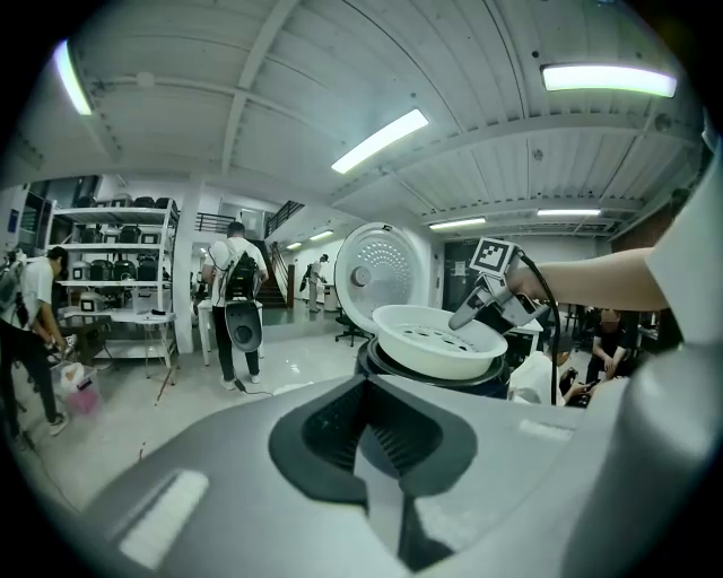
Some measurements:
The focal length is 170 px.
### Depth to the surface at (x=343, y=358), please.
231.5 cm

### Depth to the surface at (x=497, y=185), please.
216.6 cm

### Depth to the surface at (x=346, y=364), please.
214.3 cm

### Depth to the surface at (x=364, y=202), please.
343.9 cm

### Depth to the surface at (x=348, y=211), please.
365.8 cm

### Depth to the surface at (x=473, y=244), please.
448.3 cm

